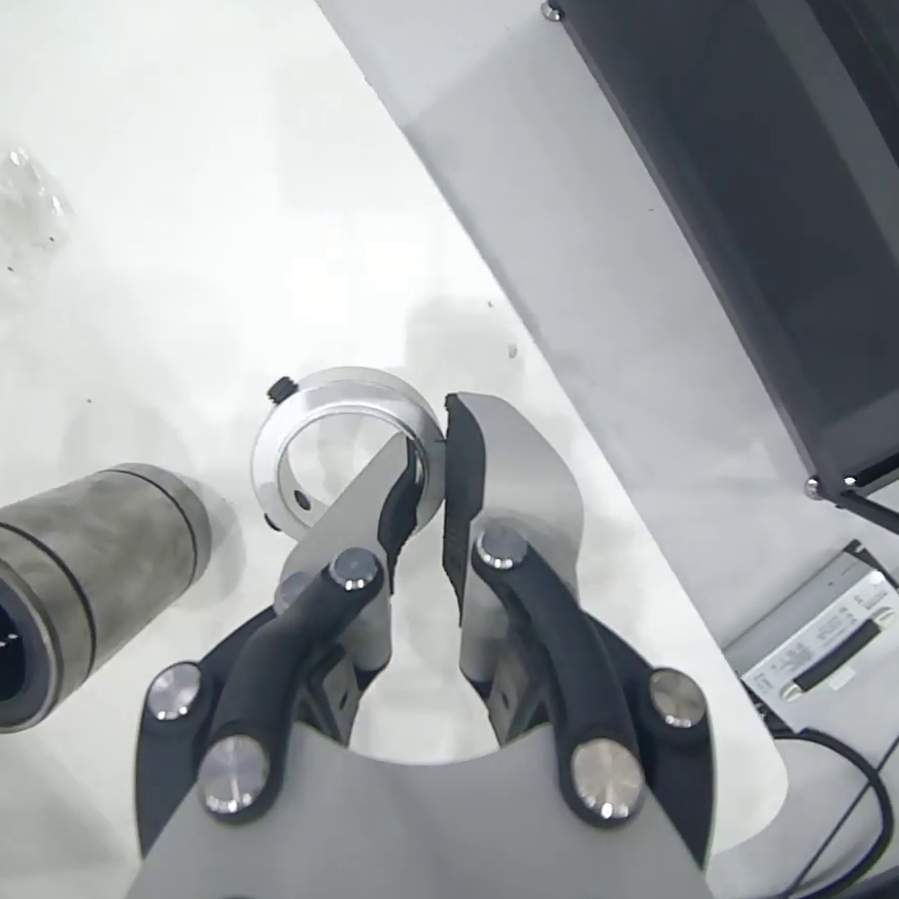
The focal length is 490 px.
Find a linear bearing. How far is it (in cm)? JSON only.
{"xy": [40, 599], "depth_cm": 10.7}
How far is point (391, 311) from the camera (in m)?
0.152
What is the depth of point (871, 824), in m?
0.761
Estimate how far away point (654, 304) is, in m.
0.686
